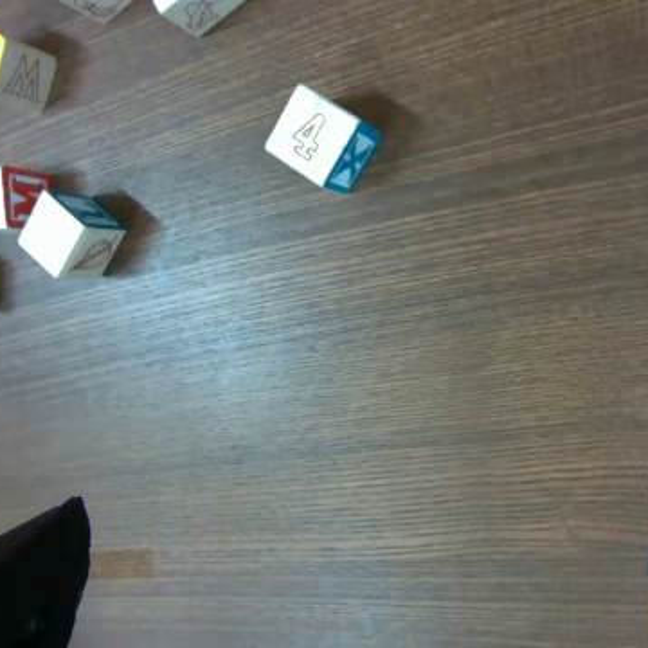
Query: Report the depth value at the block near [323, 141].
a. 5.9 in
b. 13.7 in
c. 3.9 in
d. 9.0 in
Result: d. 9.0 in
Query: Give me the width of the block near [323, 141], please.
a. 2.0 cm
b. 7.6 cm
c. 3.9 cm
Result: c. 3.9 cm
